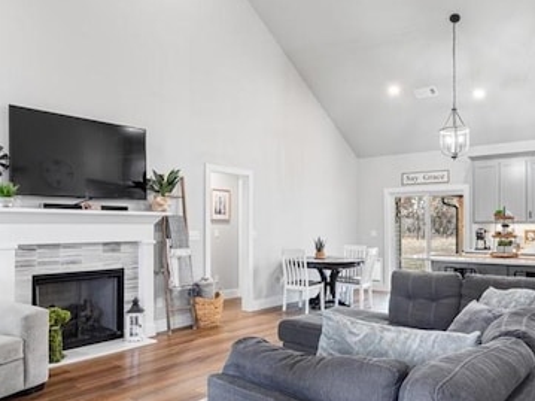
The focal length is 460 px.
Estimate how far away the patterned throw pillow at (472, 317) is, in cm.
252.7
